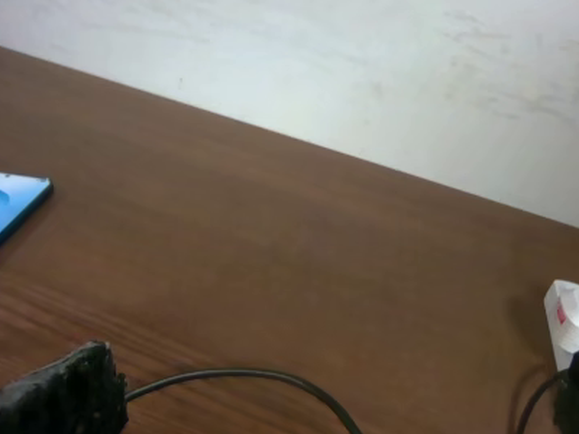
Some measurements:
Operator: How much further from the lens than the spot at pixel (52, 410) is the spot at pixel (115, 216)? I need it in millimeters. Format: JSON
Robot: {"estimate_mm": 348}
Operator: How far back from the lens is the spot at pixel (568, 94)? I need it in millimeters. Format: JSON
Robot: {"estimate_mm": 517}
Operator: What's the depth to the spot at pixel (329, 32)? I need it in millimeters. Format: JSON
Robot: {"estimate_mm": 576}
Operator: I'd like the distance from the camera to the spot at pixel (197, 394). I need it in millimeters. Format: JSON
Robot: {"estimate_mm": 290}
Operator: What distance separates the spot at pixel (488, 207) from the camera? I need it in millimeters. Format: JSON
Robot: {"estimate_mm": 583}
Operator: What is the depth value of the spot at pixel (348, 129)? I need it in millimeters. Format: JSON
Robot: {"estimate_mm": 625}
